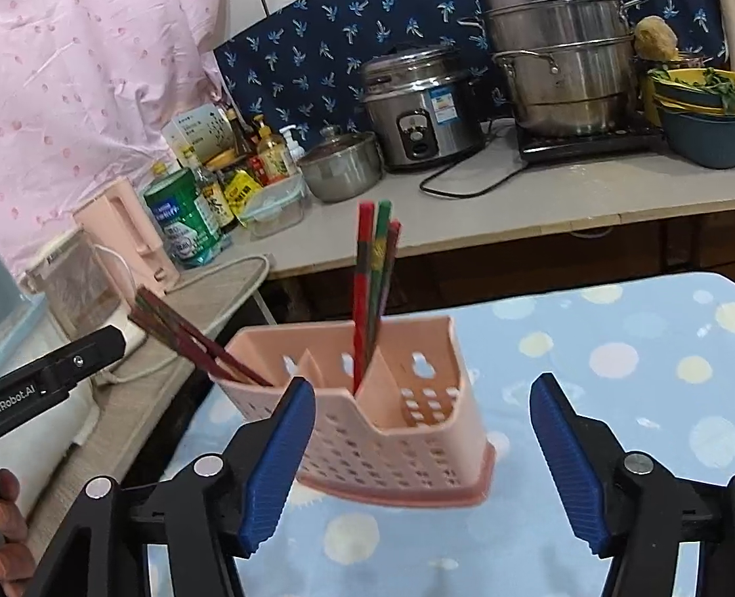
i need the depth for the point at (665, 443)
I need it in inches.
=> 9.3 in
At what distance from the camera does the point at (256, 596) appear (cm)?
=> 26.9 cm
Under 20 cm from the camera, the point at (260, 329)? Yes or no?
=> No
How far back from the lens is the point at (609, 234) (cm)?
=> 58.9 cm
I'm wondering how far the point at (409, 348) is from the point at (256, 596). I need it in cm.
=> 25.4 cm
